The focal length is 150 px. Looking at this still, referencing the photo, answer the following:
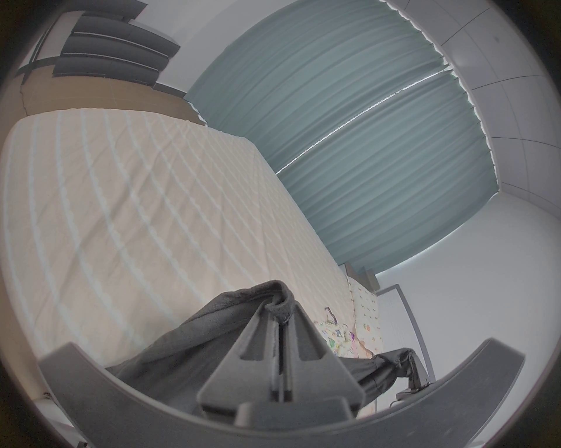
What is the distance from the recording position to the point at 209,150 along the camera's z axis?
0.601m

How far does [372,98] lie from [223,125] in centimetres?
159.2

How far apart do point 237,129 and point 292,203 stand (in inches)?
42.83

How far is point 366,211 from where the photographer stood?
1461 mm

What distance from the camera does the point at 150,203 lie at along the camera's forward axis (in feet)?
0.940

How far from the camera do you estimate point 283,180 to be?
157.2cm

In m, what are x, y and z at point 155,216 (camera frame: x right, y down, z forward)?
(-0.283, -0.017, 0.285)

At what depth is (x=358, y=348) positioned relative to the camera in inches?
30.50

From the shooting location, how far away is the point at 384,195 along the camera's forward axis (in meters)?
1.344

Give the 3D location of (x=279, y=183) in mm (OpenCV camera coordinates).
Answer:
(-2, -328, 1198)

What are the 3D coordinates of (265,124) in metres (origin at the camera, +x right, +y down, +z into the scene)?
(-0.150, -1.024, 1.399)

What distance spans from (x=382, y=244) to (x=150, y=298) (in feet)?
6.416

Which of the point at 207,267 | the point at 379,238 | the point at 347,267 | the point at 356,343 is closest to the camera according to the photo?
the point at 207,267

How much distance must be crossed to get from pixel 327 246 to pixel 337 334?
49.37 inches

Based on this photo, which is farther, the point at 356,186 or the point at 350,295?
the point at 356,186

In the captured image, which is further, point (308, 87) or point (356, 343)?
point (308, 87)

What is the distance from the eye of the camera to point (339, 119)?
1.197 meters

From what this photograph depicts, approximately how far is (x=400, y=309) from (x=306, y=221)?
1231 millimetres

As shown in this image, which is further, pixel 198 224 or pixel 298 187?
pixel 298 187

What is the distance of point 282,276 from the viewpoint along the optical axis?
0.577 meters

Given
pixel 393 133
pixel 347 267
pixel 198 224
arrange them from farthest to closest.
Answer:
pixel 347 267, pixel 393 133, pixel 198 224

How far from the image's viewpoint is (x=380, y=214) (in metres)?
1.426

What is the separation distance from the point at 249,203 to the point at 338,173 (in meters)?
1.105
